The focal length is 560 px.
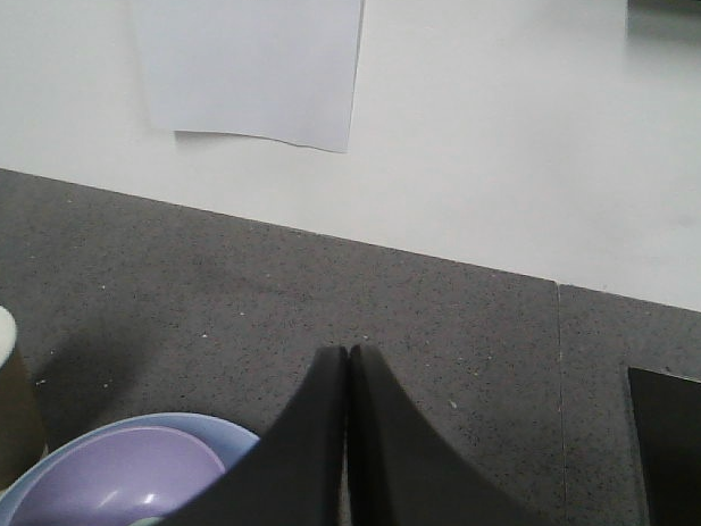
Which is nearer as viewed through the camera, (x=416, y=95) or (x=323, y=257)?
(x=416, y=95)

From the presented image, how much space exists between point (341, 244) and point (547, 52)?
0.288 meters

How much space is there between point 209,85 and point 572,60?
13.19 inches

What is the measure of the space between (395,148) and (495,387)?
24.5 centimetres

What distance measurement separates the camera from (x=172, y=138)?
631 mm

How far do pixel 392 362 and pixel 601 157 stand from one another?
26.2 centimetres

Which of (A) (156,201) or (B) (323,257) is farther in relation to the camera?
(A) (156,201)

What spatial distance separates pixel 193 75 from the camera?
0.556 meters

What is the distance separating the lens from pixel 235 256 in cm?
62.1

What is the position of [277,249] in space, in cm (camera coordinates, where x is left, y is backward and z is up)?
(8.0, -63.4, 1.5)

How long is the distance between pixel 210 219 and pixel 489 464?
1.337ft

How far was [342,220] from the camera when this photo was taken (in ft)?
2.092

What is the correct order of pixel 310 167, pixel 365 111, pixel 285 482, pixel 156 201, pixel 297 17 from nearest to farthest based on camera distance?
1. pixel 285 482
2. pixel 297 17
3. pixel 365 111
4. pixel 310 167
5. pixel 156 201

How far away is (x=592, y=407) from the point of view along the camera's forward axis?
48.8 centimetres

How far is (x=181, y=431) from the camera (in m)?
0.395

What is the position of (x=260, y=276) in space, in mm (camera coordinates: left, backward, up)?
(94, -599, -15)

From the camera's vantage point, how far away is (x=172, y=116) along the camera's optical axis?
0.593 m

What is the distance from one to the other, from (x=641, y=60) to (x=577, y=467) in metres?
0.324

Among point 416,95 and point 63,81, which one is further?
point 63,81

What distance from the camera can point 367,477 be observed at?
0.256 ft

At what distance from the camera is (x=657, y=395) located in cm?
49.4

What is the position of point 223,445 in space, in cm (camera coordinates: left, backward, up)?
(9.2, -41.9, -13.3)

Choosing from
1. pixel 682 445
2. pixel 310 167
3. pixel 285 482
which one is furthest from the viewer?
pixel 310 167
